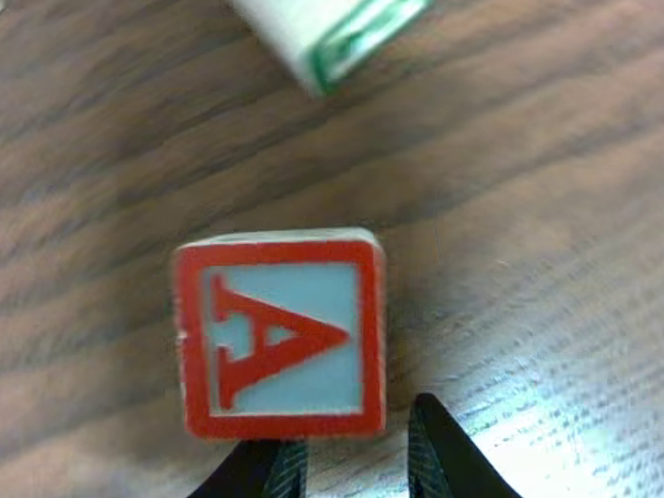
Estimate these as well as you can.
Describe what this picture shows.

A close view from a gripper camera shows a toy letter block with a raised red frame on a wood-grain surface, with part of a white and green block at the top and black gripper fingers at the bottom.

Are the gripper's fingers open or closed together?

The gripper's fingers are open, with a gap between them.

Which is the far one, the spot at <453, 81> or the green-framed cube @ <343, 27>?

spot at <453, 81>

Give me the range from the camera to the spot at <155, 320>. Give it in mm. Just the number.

102

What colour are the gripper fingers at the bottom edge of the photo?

Black

